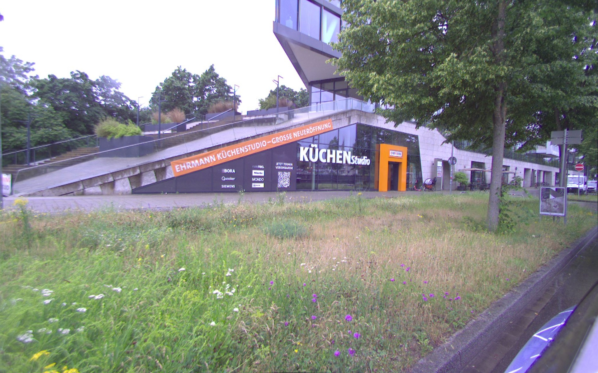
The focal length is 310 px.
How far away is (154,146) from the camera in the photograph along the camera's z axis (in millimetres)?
18397

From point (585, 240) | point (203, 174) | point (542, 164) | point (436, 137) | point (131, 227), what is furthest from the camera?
point (542, 164)

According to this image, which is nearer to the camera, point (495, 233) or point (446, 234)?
point (446, 234)

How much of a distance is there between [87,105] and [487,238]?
43627 mm

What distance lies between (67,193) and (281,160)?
11.5m

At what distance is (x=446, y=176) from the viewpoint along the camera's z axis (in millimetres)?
39166

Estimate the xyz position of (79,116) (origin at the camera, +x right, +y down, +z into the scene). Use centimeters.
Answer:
(-2440, -725, 3504)

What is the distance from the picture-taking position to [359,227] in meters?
7.39

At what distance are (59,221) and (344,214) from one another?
6836 millimetres

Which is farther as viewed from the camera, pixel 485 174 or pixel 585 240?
pixel 485 174

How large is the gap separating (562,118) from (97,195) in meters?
21.5

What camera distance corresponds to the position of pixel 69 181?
45.1ft

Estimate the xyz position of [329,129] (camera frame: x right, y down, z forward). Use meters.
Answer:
(2.50, -3.80, 22.72)

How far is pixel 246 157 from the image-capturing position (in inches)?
741

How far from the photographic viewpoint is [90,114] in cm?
3598

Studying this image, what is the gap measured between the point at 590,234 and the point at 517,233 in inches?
115

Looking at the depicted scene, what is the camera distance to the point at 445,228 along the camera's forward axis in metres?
7.56

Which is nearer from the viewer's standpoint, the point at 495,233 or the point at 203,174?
the point at 495,233

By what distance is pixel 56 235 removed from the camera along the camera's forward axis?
5.14 metres

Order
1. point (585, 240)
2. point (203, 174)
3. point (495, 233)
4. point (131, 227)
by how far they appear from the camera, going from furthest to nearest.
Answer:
1. point (203, 174)
2. point (585, 240)
3. point (495, 233)
4. point (131, 227)

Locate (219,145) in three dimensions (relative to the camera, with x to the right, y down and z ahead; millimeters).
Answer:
(-4304, -2093, 17677)

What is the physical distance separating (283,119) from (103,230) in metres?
19.2

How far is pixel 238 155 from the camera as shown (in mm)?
18427
